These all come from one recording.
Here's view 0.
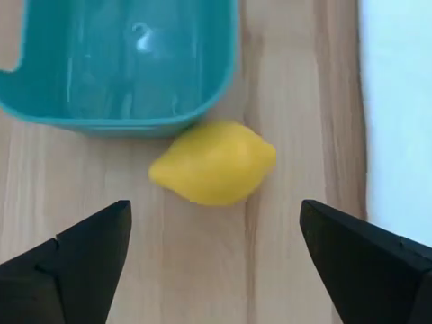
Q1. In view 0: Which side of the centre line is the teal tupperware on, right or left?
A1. left

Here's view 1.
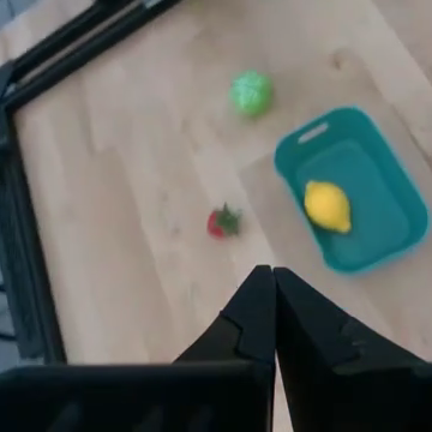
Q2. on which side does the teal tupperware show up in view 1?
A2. right

